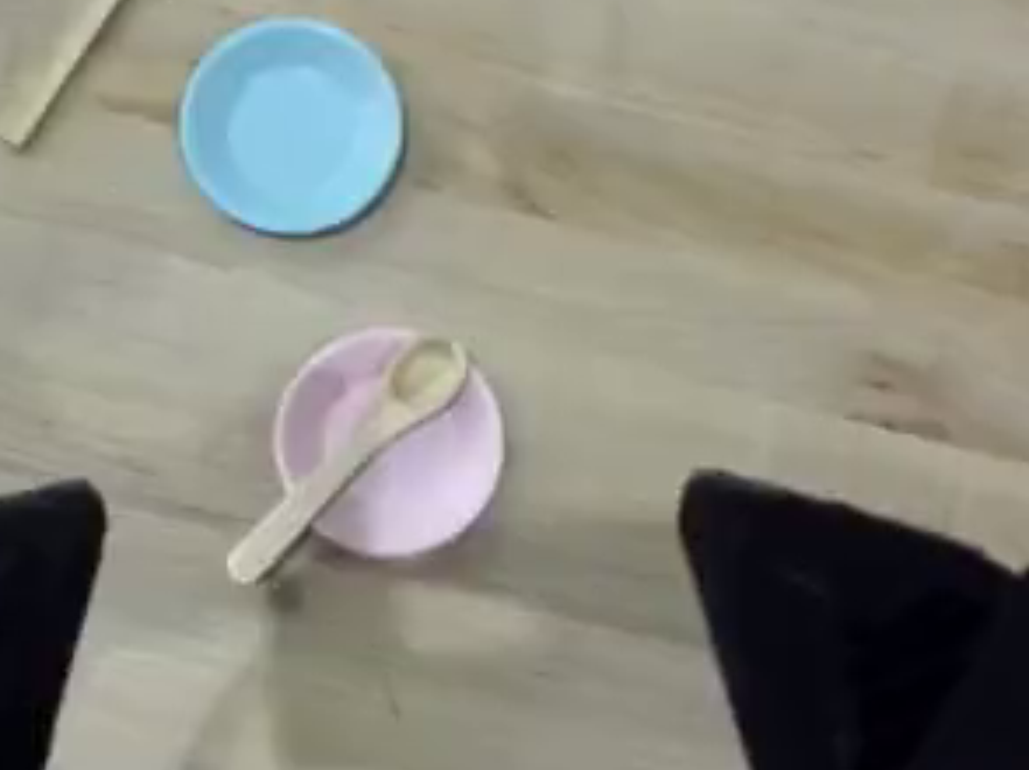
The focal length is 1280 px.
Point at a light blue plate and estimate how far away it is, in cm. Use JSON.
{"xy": [292, 120], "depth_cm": 45.7}
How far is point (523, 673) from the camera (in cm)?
44.1
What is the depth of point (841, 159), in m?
0.46
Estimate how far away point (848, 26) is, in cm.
46.8
